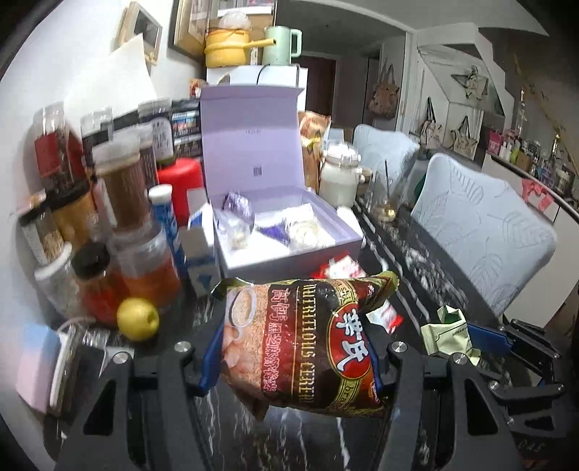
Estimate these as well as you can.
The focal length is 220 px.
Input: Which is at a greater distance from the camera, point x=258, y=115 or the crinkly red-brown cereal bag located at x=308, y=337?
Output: Point x=258, y=115
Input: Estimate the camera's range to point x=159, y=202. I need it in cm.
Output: 25.0 cm
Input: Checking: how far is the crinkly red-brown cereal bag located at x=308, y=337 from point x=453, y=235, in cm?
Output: 58.2 cm
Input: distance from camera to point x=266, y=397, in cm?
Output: 6.5 cm
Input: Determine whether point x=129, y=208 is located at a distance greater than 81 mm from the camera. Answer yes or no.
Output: Yes
